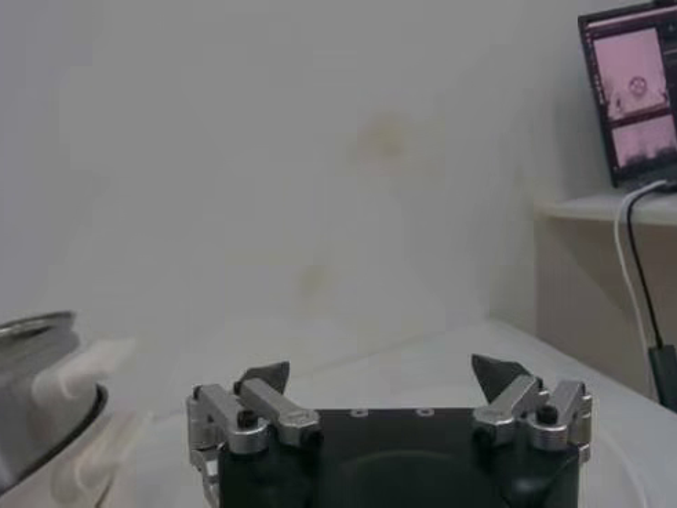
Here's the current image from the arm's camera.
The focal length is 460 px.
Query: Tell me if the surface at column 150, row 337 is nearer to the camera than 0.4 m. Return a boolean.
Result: false
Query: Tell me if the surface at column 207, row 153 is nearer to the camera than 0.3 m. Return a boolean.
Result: false
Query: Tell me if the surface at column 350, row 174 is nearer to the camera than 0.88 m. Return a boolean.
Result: true
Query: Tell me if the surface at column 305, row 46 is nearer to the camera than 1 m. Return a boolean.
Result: true
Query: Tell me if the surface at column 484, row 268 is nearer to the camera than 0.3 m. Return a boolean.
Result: false
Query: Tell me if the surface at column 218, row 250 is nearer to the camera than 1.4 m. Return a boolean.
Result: true
